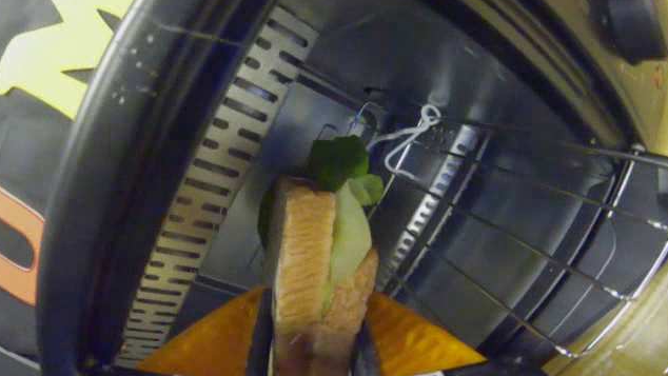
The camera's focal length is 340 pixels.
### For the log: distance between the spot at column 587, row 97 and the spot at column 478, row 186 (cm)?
approximately 10.0 centimetres

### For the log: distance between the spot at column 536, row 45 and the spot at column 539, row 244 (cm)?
approximately 10.3 centimetres

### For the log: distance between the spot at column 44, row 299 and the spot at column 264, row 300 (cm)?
approximately 8.2 centimetres

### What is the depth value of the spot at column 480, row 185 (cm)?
approximately 18.0 centimetres

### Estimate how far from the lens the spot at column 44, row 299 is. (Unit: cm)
approximately 6.0 centimetres

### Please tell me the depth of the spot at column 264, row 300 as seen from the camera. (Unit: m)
approximately 0.124 metres

